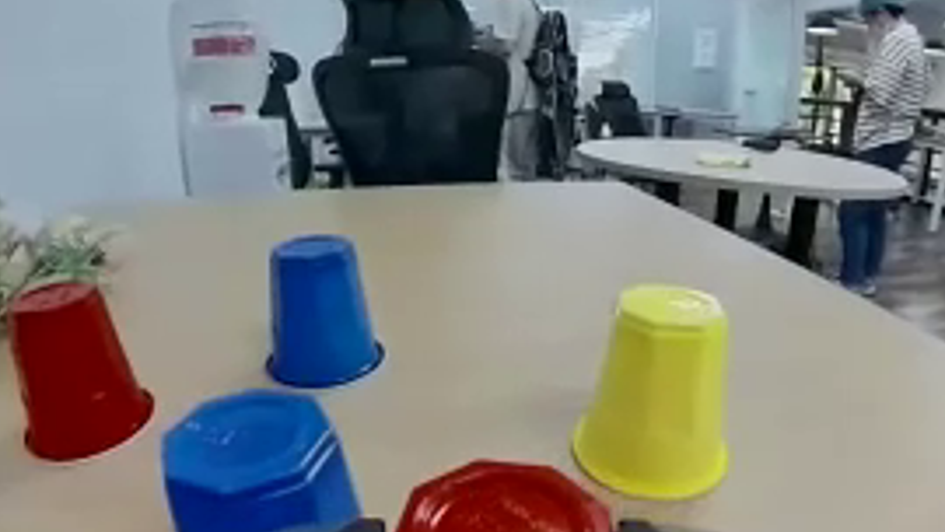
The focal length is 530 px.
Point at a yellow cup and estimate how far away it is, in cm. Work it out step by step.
Position in the image: (649, 439)
Edge pixels: (596, 392), (722, 392)
Apparent size = 722 - 596 = 126 px
True size ~ 5.3 cm
Depth = focal length * true size / apparent size = 530 * 5.3 / 126 = 22.3 cm
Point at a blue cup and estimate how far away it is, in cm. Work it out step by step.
Position in the image: (323, 327)
Edge pixels: (271, 311), (365, 311)
Apparent size = 365 - 271 = 94 px
True size ~ 5.4 cm
Depth = focal length * true size / apparent size = 530 * 5.4 / 94 = 30.4 cm
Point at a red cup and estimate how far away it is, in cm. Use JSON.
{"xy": [89, 404], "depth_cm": 21.9}
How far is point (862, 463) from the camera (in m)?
0.223
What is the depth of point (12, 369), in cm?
29.1
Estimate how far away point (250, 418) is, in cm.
13.6
